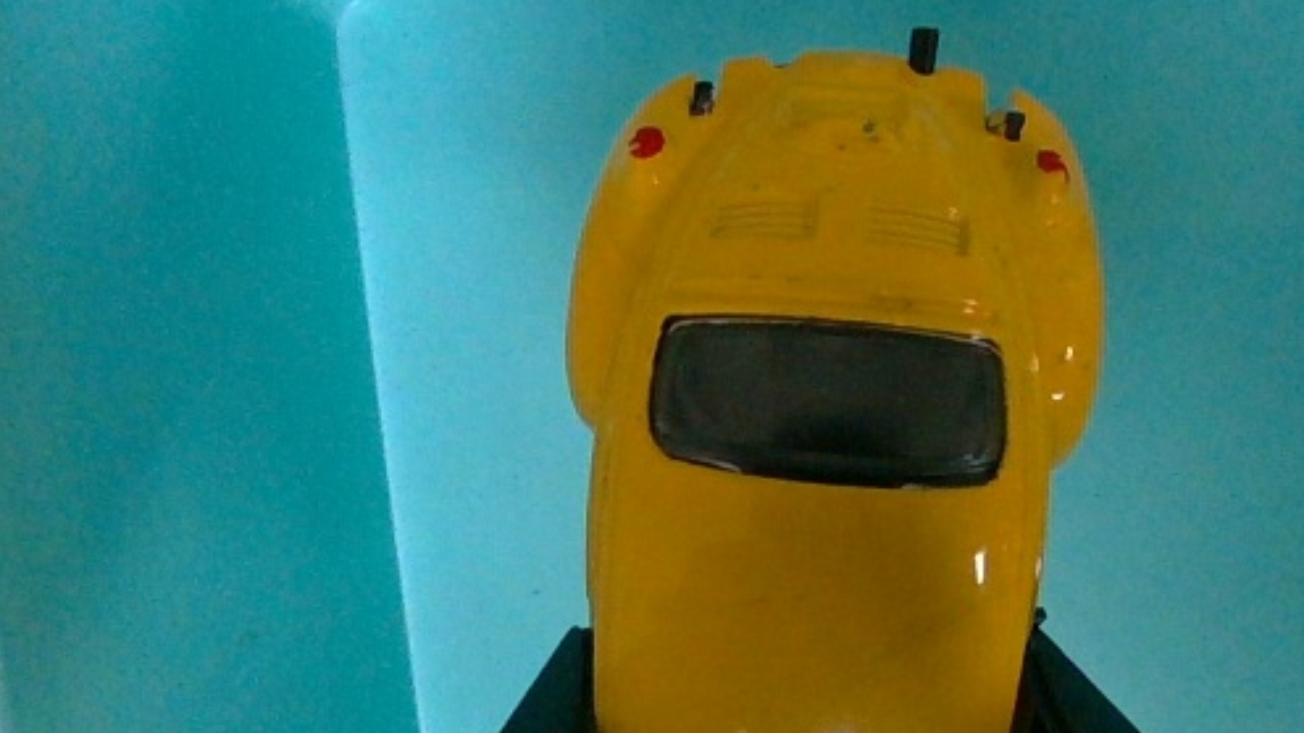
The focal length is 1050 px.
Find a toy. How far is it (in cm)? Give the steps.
Pixel: (834, 539)
Opposite edges: (591, 490), (1044, 528)
Span in pixels = √((1044 - 591)² + (528 - 490)²) = 455 px
Physical span ≈ 3.6 cm
Distance = focal length × physical span / span in pixels = 1050 × 3.6 / 455 = 8.3 cm
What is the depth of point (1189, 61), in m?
0.196
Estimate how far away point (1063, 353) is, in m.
0.086
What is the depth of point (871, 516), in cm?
7.9
